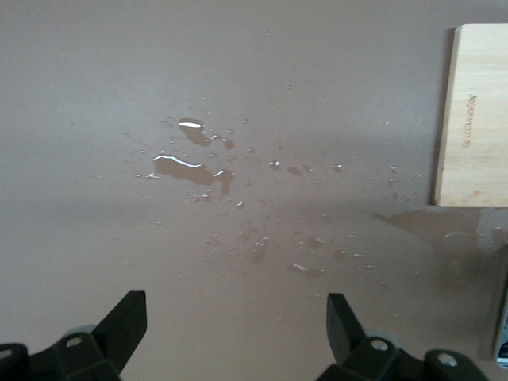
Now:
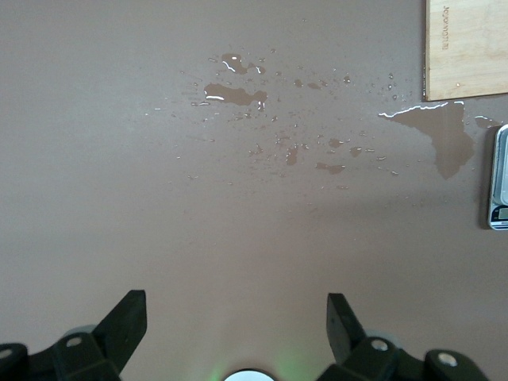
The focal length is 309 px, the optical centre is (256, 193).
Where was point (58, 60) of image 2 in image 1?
out of view
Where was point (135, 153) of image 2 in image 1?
[59, 227]
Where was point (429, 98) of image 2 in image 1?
[439, 203]
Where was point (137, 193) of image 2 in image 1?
[59, 275]
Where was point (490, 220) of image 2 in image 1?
[497, 355]
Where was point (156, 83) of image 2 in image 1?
[92, 145]
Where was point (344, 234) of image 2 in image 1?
[314, 349]
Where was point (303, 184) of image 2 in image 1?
[270, 287]
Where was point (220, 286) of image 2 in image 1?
out of view
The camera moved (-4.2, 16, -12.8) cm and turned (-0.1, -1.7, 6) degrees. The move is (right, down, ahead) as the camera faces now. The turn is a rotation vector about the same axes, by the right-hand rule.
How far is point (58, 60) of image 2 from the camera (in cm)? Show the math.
In image 1: out of view, so can't triangulate
Estimated depth ≈ 56.6 cm
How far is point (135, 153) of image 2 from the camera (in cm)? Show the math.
In image 1: (59, 227)
Lens distortion: small
With the camera's turn undone = (59, 227) rotated by (0.1, 1.7, -6) degrees = (76, 245)
Shift in y = 245 − 153 = 92 px
Pixels from centre = 245 − 193 = 52 px
Depth = (focal length × move down − pixels from centre × move ahead) / shift = (309 × 16 − 52 × (-12.8)) / 92 = (4944 − (-665.6)) / 92 = 5609.6 / 92 = 61.0 cm
